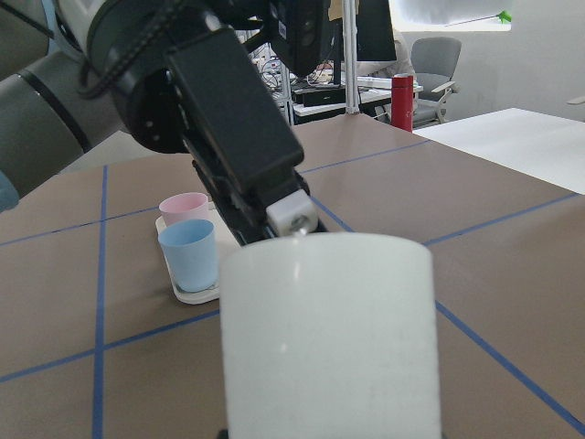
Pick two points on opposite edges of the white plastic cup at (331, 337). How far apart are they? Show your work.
Real span ≈ 7.4 cm
Endpoints: (222, 342), (435, 333)
Span in the image = √((435 − 222)² + (342 − 333)²) = 213 px
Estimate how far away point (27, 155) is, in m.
0.308
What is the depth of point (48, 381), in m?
0.475
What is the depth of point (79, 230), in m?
0.822
